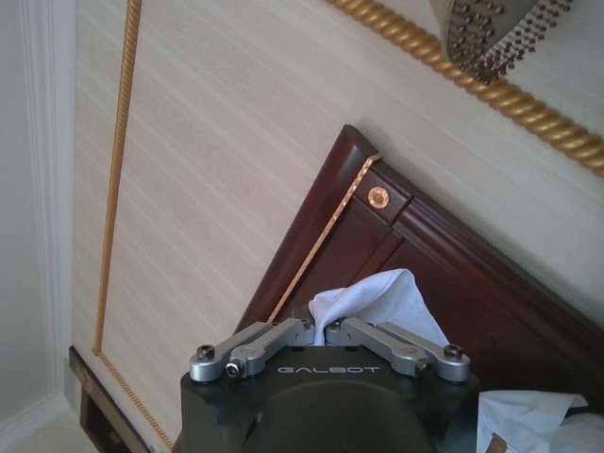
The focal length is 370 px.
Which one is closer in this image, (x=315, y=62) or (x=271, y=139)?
(x=315, y=62)

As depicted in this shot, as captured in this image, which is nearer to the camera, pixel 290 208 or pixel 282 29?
pixel 282 29

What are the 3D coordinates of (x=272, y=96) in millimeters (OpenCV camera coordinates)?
(-27, -142, 399)

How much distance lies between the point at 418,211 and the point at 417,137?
66 millimetres

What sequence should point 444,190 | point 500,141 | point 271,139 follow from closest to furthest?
point 500,141 → point 444,190 → point 271,139

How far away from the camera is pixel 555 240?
0.956 ft

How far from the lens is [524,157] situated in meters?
0.282

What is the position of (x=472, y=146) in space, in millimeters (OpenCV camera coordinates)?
(142, -66, 299)

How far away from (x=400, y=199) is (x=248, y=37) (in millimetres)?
239

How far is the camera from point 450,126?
0.998 ft

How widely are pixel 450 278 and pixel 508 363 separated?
0.088 metres

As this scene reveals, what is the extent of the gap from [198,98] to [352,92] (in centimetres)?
21.6

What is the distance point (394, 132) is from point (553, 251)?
16.3 centimetres

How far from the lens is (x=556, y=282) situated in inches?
11.85

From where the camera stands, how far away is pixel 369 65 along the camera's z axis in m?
0.328

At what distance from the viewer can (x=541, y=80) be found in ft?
0.856

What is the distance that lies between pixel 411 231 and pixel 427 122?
0.094 m

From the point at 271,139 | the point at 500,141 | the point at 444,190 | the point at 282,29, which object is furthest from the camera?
the point at 271,139

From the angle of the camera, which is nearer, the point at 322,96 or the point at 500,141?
the point at 500,141

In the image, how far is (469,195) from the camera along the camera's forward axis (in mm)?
313

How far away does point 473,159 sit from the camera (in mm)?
302

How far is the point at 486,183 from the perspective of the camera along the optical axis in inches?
11.91

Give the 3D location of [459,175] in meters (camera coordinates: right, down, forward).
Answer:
(0.137, -0.045, 0.312)
